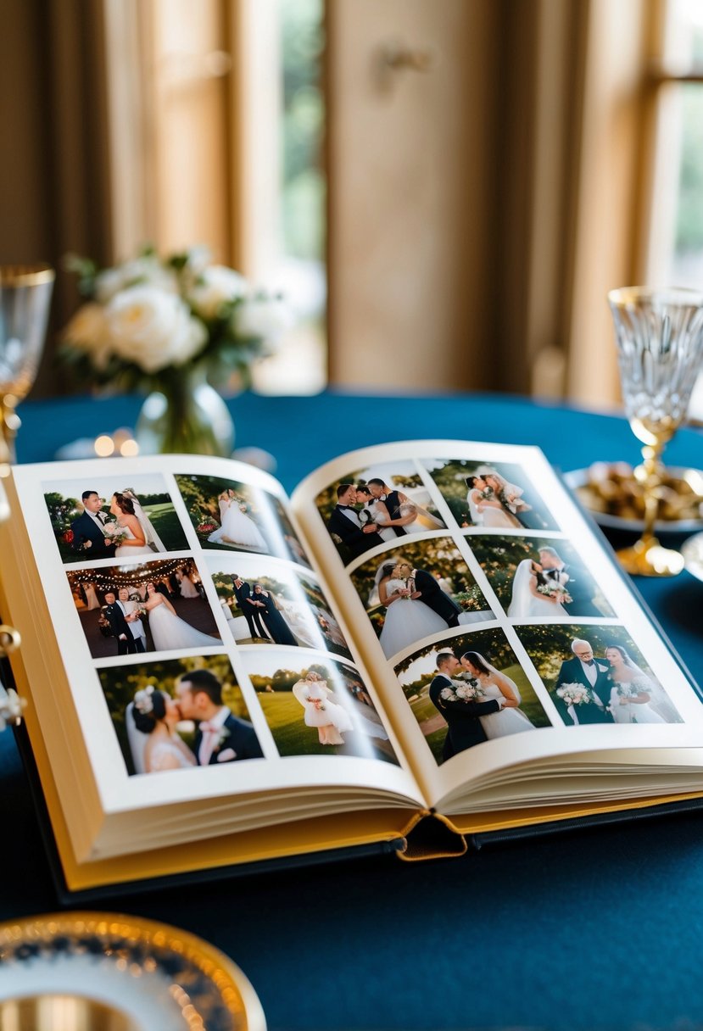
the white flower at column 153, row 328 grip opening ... 10 centimetres
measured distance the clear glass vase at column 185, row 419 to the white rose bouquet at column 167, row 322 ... 12 centimetres
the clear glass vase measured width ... 9 centimetres
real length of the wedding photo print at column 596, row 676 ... 13 centimetres
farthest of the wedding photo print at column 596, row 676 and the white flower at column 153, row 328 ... the white flower
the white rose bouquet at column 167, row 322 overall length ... 22 centimetres
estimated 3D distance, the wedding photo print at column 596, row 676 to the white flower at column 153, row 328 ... 62 centimetres
